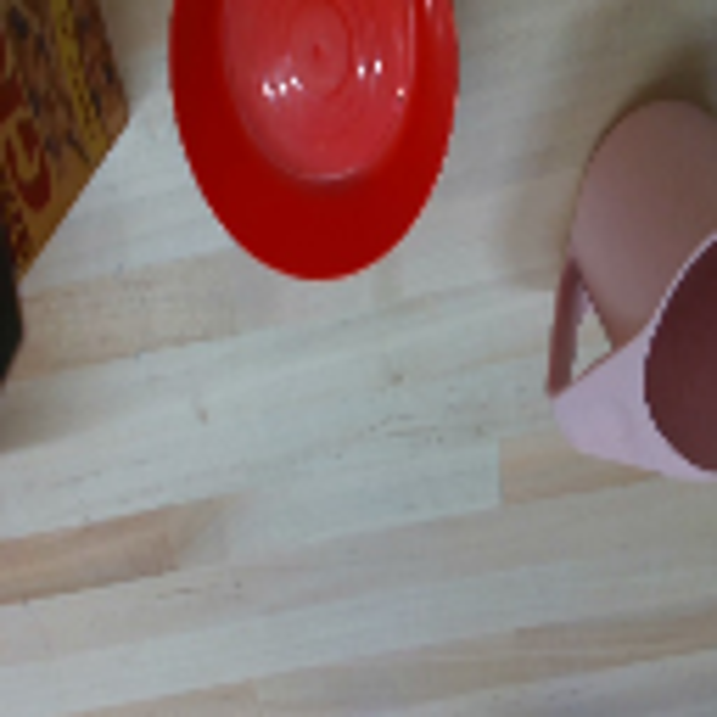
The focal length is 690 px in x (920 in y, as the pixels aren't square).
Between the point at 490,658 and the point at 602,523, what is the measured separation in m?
0.10

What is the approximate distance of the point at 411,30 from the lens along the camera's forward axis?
307 millimetres

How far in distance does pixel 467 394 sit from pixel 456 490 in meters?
0.05

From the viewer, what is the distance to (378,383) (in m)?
0.38

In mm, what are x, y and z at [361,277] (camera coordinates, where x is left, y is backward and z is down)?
(-1, -357, -31)

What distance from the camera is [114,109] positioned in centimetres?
30.0

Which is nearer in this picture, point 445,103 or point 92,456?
point 445,103

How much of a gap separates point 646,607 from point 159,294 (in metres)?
0.33

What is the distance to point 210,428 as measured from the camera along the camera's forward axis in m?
0.39

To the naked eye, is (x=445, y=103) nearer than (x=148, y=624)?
Yes

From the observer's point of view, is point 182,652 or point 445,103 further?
point 182,652

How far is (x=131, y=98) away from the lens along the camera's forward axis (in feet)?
1.05

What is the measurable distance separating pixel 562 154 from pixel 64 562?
33.5 centimetres

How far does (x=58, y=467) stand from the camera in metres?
0.40

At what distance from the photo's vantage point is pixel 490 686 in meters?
0.47

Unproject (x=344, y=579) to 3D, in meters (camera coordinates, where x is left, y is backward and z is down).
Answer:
(0.009, -0.430, 0.104)

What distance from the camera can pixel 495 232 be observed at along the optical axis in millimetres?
349

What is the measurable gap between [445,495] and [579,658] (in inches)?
5.38

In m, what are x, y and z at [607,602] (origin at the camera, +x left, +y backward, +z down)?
(-0.156, -0.439, 0.116)

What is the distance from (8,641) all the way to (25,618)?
20 millimetres

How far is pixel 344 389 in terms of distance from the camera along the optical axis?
0.38 meters
